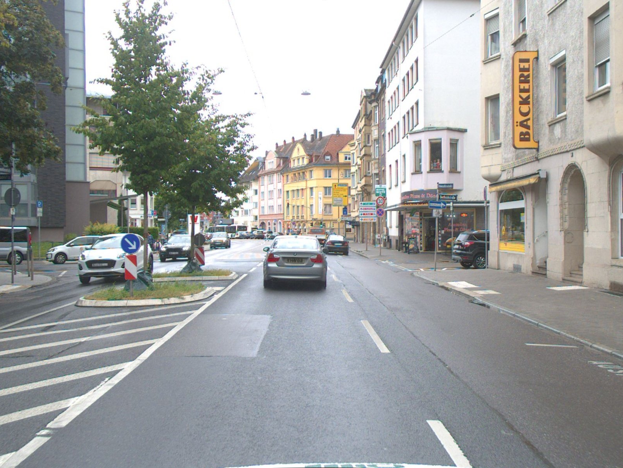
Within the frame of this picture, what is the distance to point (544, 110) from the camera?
19.9 metres

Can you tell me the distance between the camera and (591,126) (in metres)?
15.4

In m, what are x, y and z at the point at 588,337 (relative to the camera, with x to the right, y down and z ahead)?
(4.34, 1.55, 9.80)

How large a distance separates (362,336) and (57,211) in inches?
1463

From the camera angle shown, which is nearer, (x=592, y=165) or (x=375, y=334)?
(x=375, y=334)

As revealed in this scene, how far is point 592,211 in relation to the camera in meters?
16.6

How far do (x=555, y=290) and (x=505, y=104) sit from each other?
965 centimetres

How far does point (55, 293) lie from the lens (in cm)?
1768

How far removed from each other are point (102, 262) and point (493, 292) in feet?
40.8

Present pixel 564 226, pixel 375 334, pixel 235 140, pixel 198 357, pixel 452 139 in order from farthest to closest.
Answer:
pixel 452 139 > pixel 235 140 > pixel 564 226 > pixel 375 334 > pixel 198 357

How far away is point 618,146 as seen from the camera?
14539mm

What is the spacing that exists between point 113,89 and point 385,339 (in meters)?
9.36

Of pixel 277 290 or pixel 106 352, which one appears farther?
pixel 277 290

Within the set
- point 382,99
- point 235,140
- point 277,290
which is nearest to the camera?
point 277,290

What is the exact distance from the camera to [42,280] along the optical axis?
22600 mm

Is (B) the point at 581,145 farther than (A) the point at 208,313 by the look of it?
Yes

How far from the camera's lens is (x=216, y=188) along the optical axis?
67.3 ft

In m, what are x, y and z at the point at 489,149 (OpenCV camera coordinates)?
(7.08, -3.20, 24.88)

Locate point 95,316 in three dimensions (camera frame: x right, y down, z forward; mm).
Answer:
(-4066, 1479, 11914)

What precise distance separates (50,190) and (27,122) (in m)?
22.7

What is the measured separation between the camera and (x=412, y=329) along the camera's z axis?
10.1 m

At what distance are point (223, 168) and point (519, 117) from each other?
9.67 metres

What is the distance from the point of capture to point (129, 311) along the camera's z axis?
13011 millimetres
